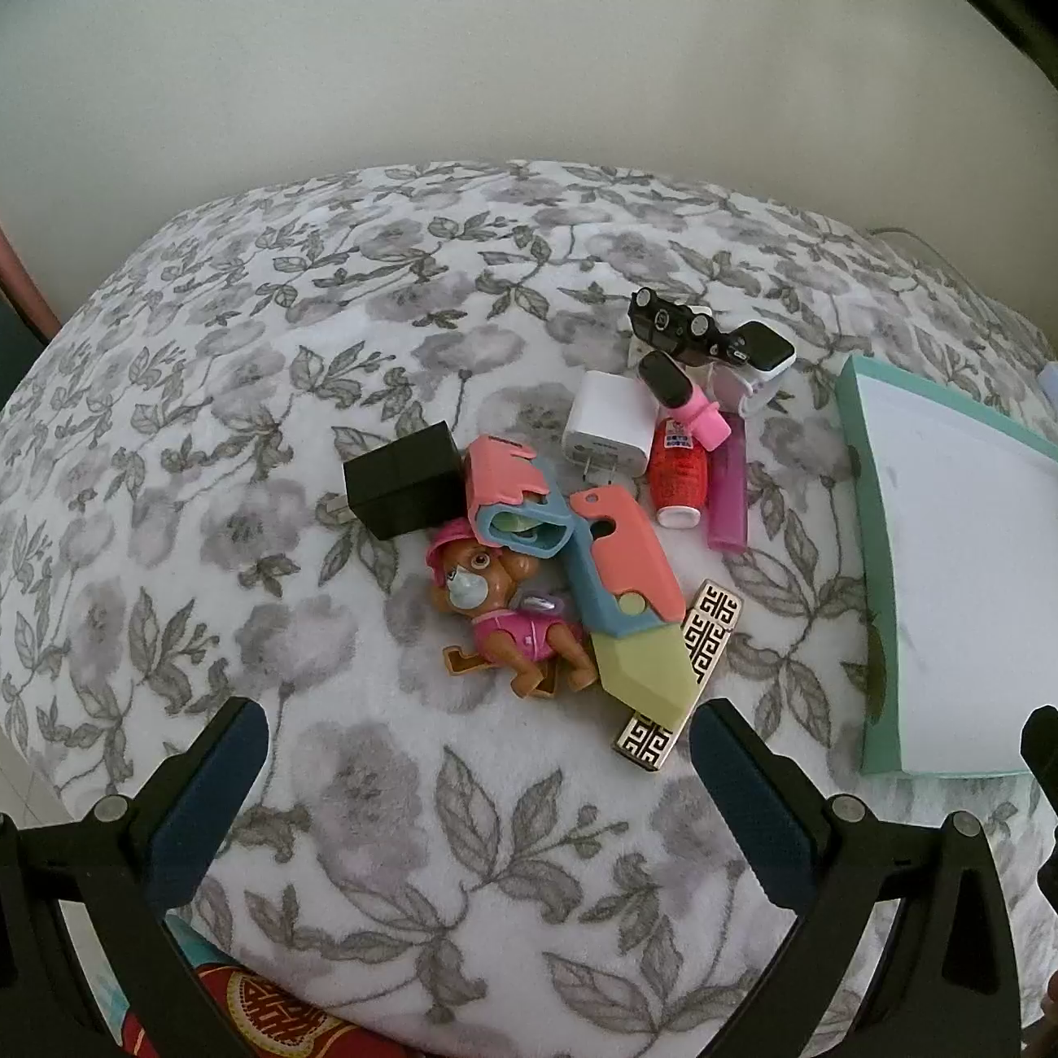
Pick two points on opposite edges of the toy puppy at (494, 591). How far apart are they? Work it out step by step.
Actual size ≈ 8.3 cm
Edge pixels: (440, 529), (580, 689)
Apparent size = √((580 - 440)² + (689 - 529)²) = 213 px
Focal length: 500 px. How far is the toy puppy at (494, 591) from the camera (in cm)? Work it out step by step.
Depth = focal length · actual size / apparent size = 500 · 8.3 / 213 = 19.5 cm
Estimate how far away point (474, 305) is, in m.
0.31
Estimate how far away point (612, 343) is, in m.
0.28
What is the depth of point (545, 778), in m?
0.18
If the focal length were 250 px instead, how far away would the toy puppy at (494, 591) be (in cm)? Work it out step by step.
Depth = focal length · actual size / apparent size = 250 · 8.3 / 213 = 9.7 cm
